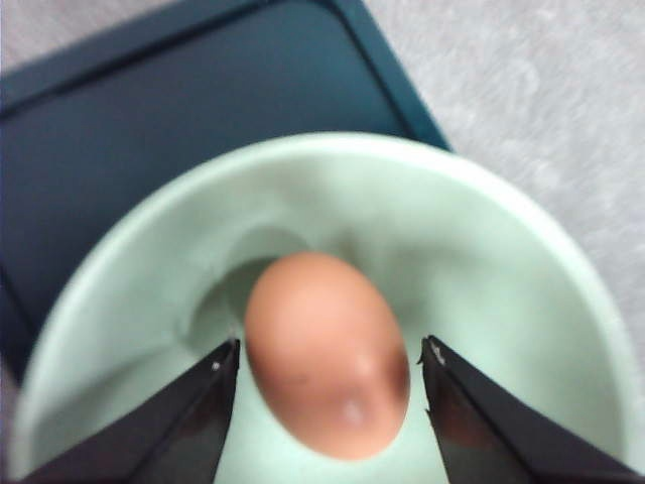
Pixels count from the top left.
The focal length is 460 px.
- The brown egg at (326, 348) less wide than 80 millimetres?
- Yes
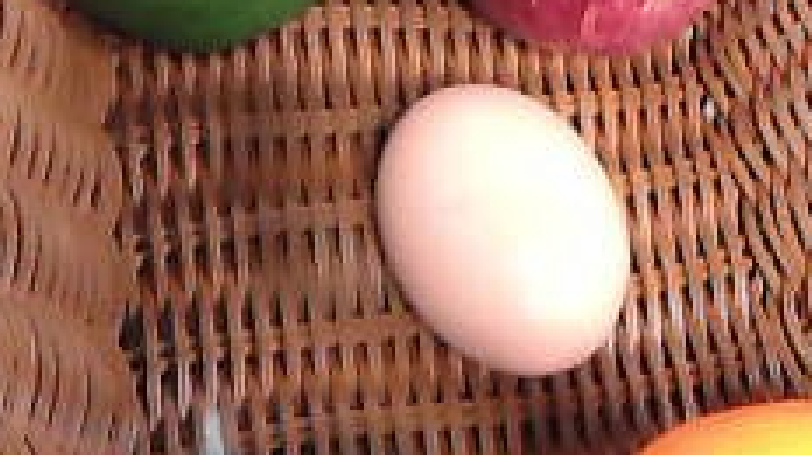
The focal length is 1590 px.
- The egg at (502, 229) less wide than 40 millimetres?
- No
